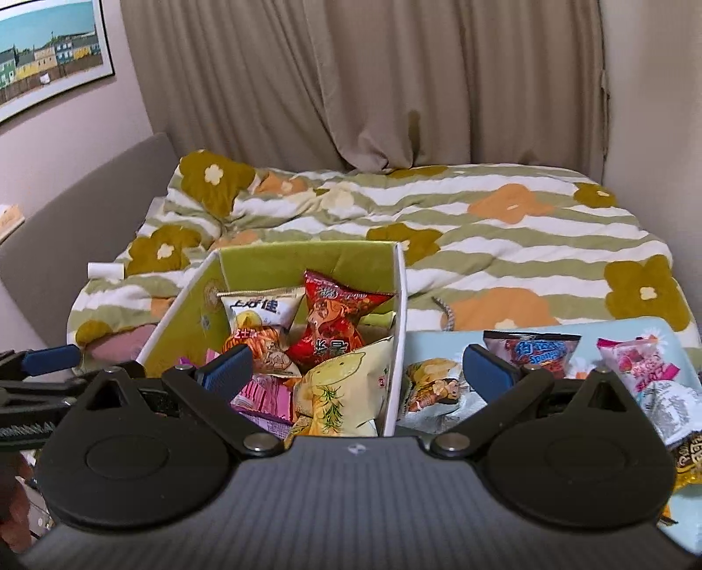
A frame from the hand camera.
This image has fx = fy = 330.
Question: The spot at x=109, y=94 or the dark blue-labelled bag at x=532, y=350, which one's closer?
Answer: That's the dark blue-labelled bag at x=532, y=350.

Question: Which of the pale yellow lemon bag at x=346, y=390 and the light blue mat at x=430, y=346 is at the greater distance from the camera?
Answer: The light blue mat is the farther one.

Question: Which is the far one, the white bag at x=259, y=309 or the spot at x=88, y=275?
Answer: The spot at x=88, y=275 is the farther one.

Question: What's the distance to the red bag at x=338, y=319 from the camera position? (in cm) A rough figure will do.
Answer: Approximately 35 cm.

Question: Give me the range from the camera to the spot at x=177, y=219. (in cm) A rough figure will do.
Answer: Roughly 109 cm.

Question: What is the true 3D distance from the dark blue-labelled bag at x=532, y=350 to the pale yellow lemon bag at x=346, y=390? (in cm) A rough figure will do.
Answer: Somewhere around 20 cm.

